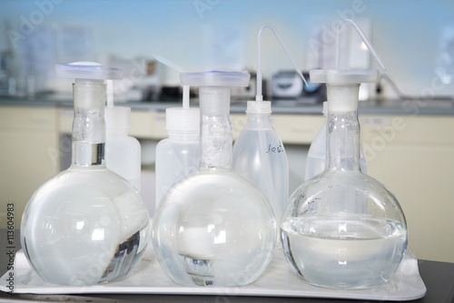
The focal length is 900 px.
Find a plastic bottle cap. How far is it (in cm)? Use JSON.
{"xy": [215, 79], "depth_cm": 92.1}
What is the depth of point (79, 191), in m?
0.939
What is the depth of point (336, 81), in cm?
93.2
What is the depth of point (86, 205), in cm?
93.1
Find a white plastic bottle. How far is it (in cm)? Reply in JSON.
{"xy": [262, 156], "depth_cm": 112.8}
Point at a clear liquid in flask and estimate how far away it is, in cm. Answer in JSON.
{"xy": [344, 249], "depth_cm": 92.5}
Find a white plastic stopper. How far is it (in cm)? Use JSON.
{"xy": [343, 86], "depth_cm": 94.0}
